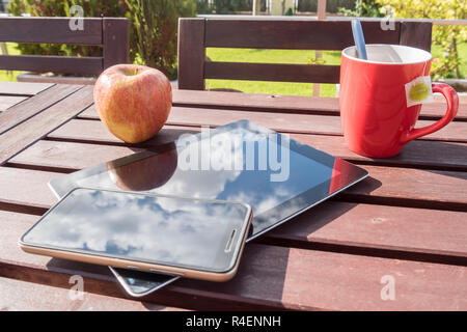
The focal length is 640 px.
1. What is the Euclidean distance between the red apple at pixel [133, 101] and the spot at pixel [183, 273]? Round it.
9 in.
2. Say whether the tablet computer at pixel [229, 173] is located less than 8 in from the camera that shot this.
No.
3. Give the depth of the blue spoon at pixel [359, 38] relative to the camera. Round it.
22 in.
4. Which is nearer to us in this shot, the red mug at pixel [385, 99] or the smartphone at pixel [144, 233]?
The smartphone.
5. From the viewpoint of this shot, is the spot at pixel [404, 134] under 10 in away?
No.
6. Could you estimate how far the spot at pixel [253, 232] is from the camera? Round it.
18 in.
7. What depth would a depth sensor at the camera report for the red apple at pixel [133, 101]? Round it.
23 in.
